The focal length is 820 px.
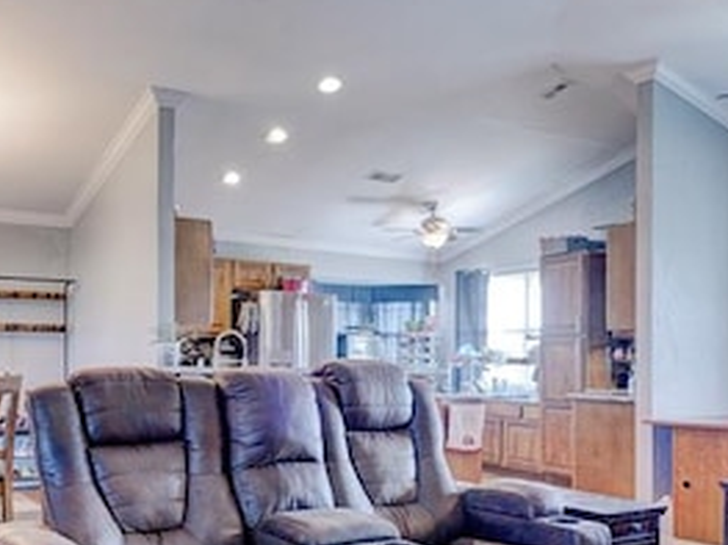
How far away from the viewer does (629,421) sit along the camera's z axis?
6.71 metres

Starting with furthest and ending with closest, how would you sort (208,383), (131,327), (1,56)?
(131,327), (1,56), (208,383)

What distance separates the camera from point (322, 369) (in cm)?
342

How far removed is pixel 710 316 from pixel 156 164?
4427 mm

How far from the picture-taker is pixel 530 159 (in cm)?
853

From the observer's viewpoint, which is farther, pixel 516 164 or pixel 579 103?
pixel 516 164

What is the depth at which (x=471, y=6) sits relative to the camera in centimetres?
548

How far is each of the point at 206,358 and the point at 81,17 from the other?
3313 millimetres

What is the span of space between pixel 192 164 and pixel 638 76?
371 cm

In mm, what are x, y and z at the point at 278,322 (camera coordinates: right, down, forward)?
(-895, 527, 8233)

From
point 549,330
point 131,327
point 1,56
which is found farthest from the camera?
point 549,330

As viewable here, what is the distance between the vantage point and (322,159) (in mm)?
7867

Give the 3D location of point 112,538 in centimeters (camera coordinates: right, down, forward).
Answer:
(-81, 85, 247)

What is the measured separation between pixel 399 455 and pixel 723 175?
4.80 metres

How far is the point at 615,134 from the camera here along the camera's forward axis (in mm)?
8026

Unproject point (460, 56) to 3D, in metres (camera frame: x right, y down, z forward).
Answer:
(0.65, -1.50, 6.18)

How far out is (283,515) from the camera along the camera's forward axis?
2.70 meters

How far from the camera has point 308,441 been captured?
10.0 feet

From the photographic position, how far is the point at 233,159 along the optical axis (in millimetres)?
7525

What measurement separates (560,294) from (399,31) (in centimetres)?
341

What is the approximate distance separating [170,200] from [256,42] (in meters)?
1.27

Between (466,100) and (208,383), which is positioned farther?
(466,100)

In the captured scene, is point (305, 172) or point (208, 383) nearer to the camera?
point (208, 383)
